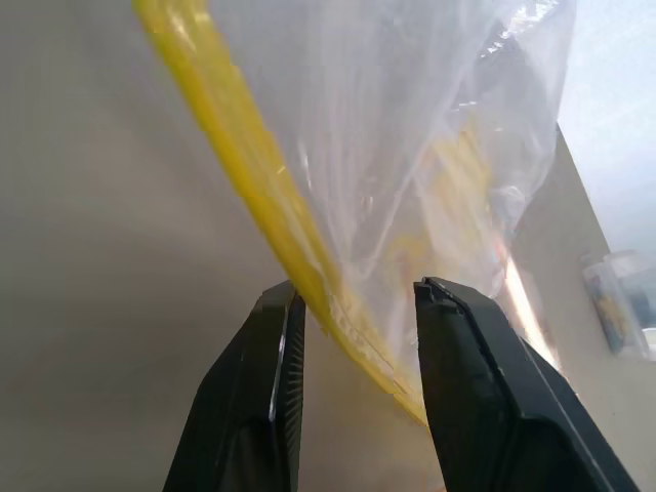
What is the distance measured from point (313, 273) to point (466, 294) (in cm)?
3.1

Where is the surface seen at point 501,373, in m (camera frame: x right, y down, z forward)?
(0.027, 0.019, 0.061)

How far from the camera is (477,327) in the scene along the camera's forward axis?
0.069 metres

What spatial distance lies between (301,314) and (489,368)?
4.0cm

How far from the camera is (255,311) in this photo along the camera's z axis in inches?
3.08

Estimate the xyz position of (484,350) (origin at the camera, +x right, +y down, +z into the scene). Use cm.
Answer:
(2.6, 1.7, 6.6)

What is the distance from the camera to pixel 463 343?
0.068 m

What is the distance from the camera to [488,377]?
0.062m

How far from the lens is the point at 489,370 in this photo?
0.206 feet

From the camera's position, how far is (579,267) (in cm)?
43.2

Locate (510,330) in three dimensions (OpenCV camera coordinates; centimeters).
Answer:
(3.3, 1.4, 6.9)

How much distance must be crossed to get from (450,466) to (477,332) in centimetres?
2.4

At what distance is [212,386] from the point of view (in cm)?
6.5

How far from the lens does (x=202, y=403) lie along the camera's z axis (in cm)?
6.3

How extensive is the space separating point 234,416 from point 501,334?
45 millimetres

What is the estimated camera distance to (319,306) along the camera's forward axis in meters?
0.081
